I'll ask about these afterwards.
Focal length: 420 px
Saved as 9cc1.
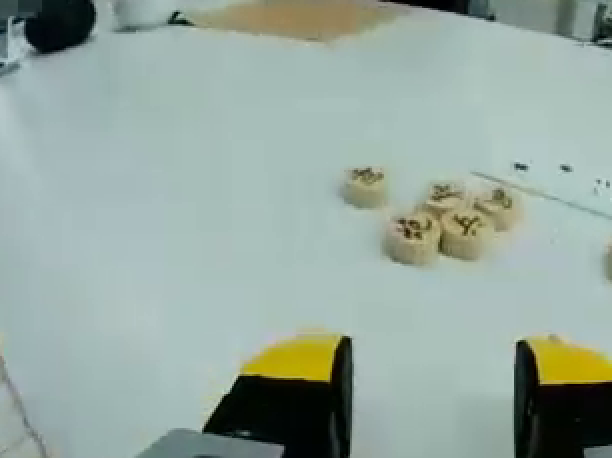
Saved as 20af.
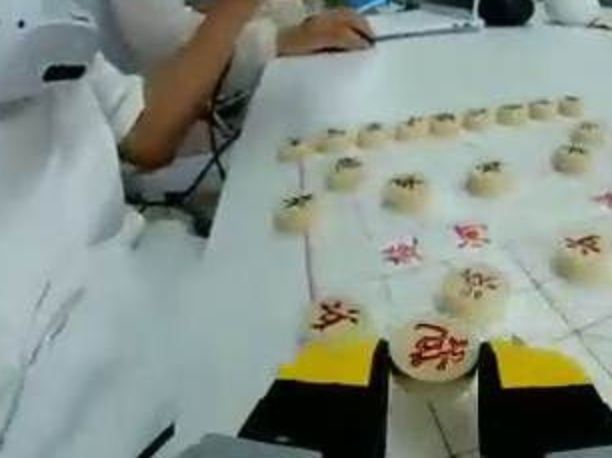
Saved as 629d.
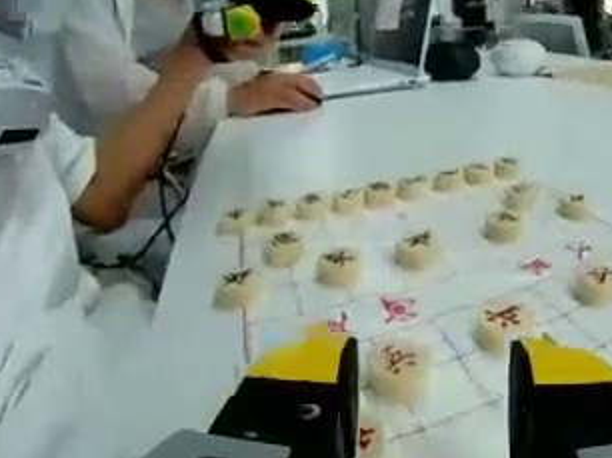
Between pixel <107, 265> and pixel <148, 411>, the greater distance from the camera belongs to pixel <107, 265>.
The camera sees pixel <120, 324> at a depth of 12.9 inches.
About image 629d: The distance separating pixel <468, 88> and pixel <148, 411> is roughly 31.7 inches.
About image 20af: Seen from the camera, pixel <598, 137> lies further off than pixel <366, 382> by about 6.2 inches.
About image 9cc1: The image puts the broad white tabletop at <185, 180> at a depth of 10.1 inches.
